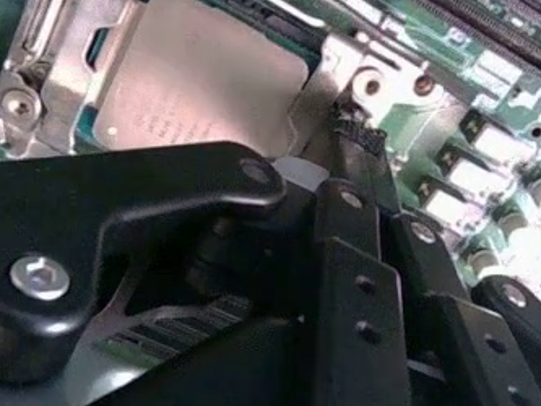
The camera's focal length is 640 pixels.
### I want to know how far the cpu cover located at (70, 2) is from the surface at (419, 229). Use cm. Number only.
9.0

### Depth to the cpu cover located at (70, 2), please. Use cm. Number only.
14.3

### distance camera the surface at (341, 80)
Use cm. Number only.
14.6

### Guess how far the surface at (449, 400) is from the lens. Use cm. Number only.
8.6

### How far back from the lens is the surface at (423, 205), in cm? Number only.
16.3

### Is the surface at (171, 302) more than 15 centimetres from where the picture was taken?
Nope.

